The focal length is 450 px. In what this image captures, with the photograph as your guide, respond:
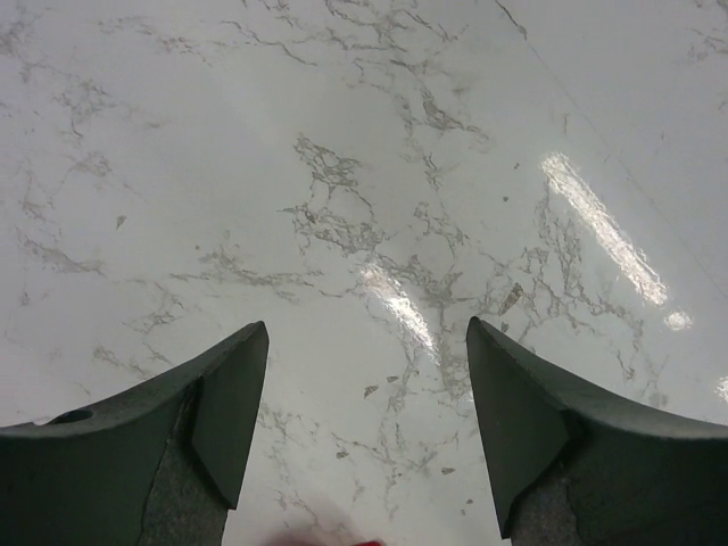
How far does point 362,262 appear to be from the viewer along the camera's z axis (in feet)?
1.062

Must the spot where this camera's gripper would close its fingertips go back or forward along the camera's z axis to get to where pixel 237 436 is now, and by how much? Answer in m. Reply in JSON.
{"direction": "back", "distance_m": 0.033}

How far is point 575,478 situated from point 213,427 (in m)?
0.073

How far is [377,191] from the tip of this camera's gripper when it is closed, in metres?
0.179

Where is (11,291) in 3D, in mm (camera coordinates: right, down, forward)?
(-289, 14, 356)

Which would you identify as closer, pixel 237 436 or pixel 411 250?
pixel 237 436

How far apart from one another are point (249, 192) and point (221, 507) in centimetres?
24.9

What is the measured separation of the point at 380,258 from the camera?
1.056ft

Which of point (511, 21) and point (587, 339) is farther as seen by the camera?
point (587, 339)

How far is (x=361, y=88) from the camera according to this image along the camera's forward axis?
0.297 meters

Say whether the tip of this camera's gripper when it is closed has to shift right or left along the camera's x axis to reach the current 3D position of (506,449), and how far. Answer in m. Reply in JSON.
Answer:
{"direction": "right", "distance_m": 0.035}

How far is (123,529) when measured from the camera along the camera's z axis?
0.224ft

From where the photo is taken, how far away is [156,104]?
312 millimetres

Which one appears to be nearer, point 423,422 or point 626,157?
point 626,157

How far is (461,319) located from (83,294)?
295 millimetres

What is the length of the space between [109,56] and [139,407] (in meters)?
0.321

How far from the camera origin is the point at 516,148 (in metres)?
0.296

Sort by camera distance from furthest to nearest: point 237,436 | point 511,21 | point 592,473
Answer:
point 511,21 > point 237,436 > point 592,473

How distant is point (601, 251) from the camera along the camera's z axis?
1.004 ft

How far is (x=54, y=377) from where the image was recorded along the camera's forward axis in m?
0.370

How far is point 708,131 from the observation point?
0.928ft

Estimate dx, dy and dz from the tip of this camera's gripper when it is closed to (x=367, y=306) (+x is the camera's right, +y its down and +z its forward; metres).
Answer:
(0.000, 0.005, 0.181)

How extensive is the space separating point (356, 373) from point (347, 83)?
8.23 inches

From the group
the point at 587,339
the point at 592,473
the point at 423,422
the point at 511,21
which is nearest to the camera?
the point at 592,473

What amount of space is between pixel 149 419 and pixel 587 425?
0.070 m

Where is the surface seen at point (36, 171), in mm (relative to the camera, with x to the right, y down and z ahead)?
(-250, -78, 331)

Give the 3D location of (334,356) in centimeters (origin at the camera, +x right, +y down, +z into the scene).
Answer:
(-2.7, 6.3, 34.3)
